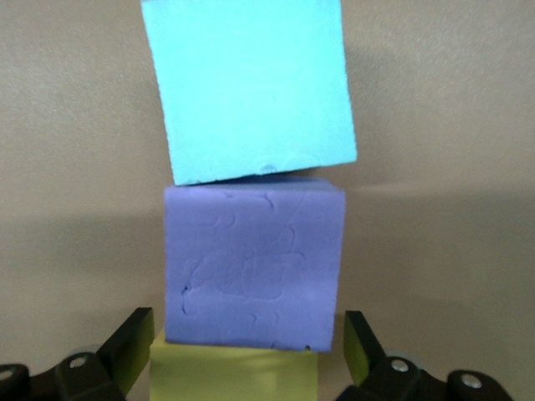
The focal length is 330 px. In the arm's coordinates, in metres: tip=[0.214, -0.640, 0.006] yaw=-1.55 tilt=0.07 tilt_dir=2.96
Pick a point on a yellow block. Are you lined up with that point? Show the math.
Yellow block: pixel (186, 372)
Spot straight below the gripper: (249, 326)
Error right in the image ≈ -0.019 m
Error up in the image ≈ 0.008 m (as if seen from straight overhead; perspective puts the point's pixel below the landing spot)
Image right, in the arm's axes = (cos(yaw), sin(yaw)) = (cos(-1.55), sin(-1.55)) = (0.021, -1.000)
Image up, in the arm's axes = (-sin(yaw), cos(yaw)) = (1.000, 0.021)
Move = error right × image right + error up × image up = -0.019 × (0.021, -1.000) + 0.008 × (1.000, 0.021) = (0.008, 0.019) m
Goal = tip + move = (0.214, -0.640) + (0.008, 0.019) = (0.222, -0.621) m
Length of the move = √(0.008² + 0.019²) = 0.021 m
Lined up (within 0.02 m)? 0.021 ≥ 0.02, so no
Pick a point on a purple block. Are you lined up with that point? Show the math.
Purple block: pixel (253, 244)
Spot straight below the gripper: (249, 326)
Error right in the image ≈ 0.007 m
Error up in the image ≈ 0.056 m
Image right, in the arm's axes = (cos(yaw), sin(yaw)) = (cos(-1.55), sin(-1.55)) = (0.021, -1.000)
Image up, in the arm's axes = (-sin(yaw), cos(yaw)) = (1.000, 0.021)
Move = error right × image right + error up × image up = 0.007 × (0.021, -1.000) + 0.056 × (1.000, 0.021) = (0.056, -0.006) m
Goal = tip + move = (0.214, -0.640) + (0.056, -0.006) = (0.270, -0.646) m
Length of the move = √(0.056² + (-0.006)²) = 0.056 m
Lined up (within 0.02 m)? 0.056 ≥ 0.02, so no
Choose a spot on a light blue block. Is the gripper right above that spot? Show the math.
Light blue block: pixel (252, 75)
Spot straight below the gripper: (249, 326)
Error right in the image ≈ 0.008 m
Error up in the image ≈ 0.112 m
Image right, in the arm's axes = (cos(yaw), sin(yaw)) = (cos(-1.55), sin(-1.55)) = (0.021, -1.000)
Image up, in the arm's axes = (-sin(yaw), cos(yaw)) = (1.000, 0.021)
Move = error right × image right + error up × image up = 0.008 × (0.021, -1.000) + 0.112 × (1.000, 0.021) = (0.112, -0.006) m
Goal = tip + move = (0.214, -0.640) + (0.112, -0.006) = (0.326, -0.646) m
Length of the move = √(0.112² + (-0.006)²) = 0.112 m
Lined up (within 0.02 m)? 0.112 ≥ 0.02, so no
